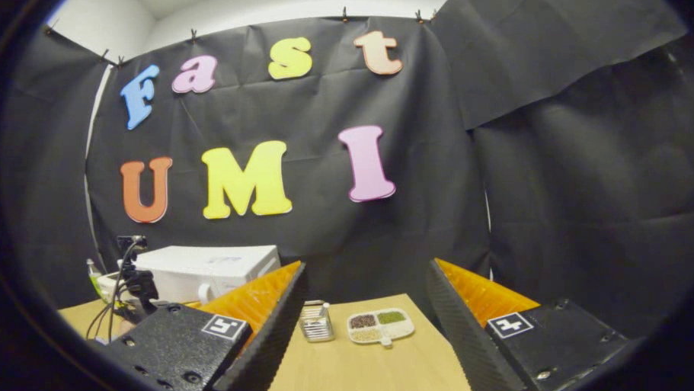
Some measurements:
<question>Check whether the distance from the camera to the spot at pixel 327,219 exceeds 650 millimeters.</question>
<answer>Yes.</answer>
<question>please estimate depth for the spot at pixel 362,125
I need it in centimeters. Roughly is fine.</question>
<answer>Estimated at 87 centimeters.</answer>
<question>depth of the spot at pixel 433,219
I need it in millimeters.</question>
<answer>869 millimeters or so.</answer>
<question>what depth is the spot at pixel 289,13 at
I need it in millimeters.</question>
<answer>Around 930 millimeters.</answer>
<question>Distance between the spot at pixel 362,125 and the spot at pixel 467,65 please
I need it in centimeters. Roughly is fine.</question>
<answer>Estimated: 53 centimeters.</answer>
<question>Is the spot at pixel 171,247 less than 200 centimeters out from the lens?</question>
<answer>Yes.</answer>
